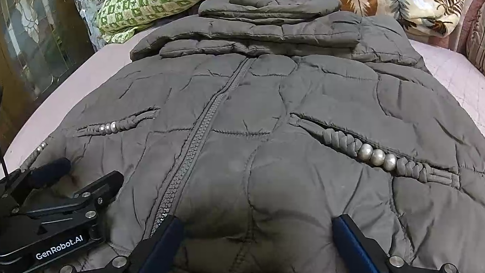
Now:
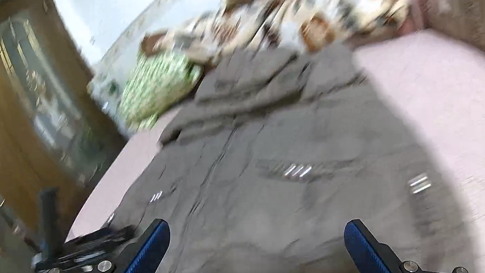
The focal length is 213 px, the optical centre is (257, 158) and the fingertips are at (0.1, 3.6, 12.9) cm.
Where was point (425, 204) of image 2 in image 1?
out of view
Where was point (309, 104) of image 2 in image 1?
[364, 65]
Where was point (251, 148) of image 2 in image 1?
[284, 91]
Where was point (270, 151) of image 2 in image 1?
[317, 105]
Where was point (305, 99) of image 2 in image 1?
[355, 58]
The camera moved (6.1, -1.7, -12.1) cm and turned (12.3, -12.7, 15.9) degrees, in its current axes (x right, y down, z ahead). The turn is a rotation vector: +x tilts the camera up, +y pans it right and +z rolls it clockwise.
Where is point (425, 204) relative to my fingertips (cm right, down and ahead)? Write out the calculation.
Match in image 1: out of view, so can't triangulate
Estimated depth ≈ 11.8 cm
Right of the camera ≈ 12.4 cm
Down from the camera ≈ 3.4 cm
Offset = (right, down, depth) − fingertips = (12.4, 3.4, 11.8) − (0.1, 3.6, 12.9) = (12.3, -0.2, -1.1) cm
If I closed now, would that point be between the fingertips? no
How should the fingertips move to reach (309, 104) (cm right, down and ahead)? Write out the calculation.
Match in image 1: (364, 65)
Lens distortion: too large to triangulate
Estimated depth ≈ 32.5 cm
Right of the camera ≈ 8.4 cm
Down from the camera ≈ -8.7 cm
Offset = (right, down, depth) − fingertips = (8.4, -8.7, 32.5) − (0.1, 3.6, 12.9) = (8.3, -12.3, 19.6) cm
If I closed now, would that point be between the fingertips? no
